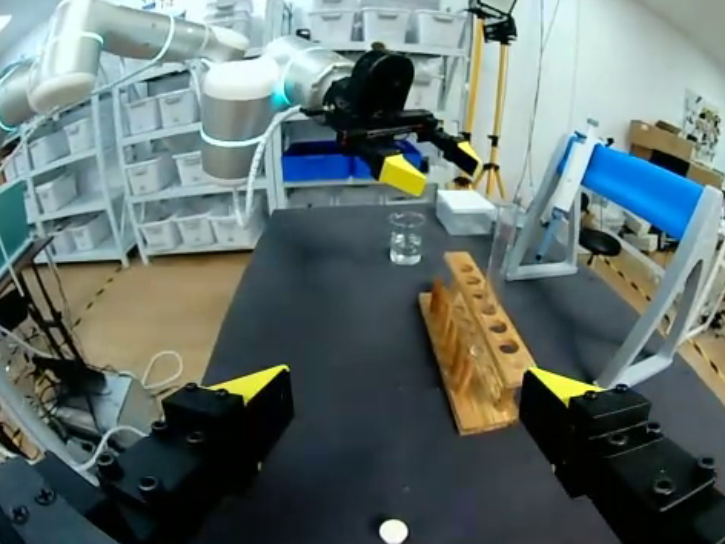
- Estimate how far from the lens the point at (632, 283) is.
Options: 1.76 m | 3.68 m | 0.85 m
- 1.76 m
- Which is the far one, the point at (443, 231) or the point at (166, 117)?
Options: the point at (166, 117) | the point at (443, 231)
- the point at (166, 117)
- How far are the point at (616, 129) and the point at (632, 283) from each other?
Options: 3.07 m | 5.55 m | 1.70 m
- 1.70 m
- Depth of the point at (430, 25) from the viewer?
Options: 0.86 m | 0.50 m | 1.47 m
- 1.47 m
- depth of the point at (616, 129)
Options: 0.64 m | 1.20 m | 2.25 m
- 2.25 m
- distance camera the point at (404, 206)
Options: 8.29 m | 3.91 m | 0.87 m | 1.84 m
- 0.87 m
